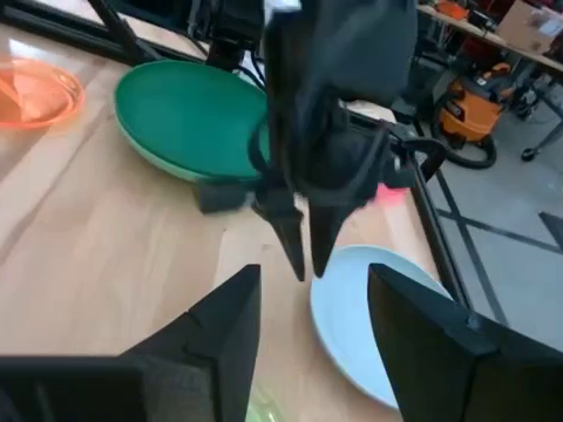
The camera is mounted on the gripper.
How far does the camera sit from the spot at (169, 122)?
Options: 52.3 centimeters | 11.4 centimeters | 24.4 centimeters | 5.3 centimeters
52.3 centimeters
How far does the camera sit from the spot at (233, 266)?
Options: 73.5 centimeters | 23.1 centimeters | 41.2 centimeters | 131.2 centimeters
41.2 centimeters
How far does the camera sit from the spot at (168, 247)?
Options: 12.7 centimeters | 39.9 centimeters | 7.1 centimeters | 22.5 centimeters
39.9 centimeters
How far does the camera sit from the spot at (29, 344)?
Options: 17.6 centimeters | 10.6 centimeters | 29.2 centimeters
29.2 centimeters
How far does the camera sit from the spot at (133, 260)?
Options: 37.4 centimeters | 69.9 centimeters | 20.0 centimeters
37.4 centimeters
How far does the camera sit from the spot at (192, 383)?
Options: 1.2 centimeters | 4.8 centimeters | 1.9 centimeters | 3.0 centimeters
4.8 centimeters
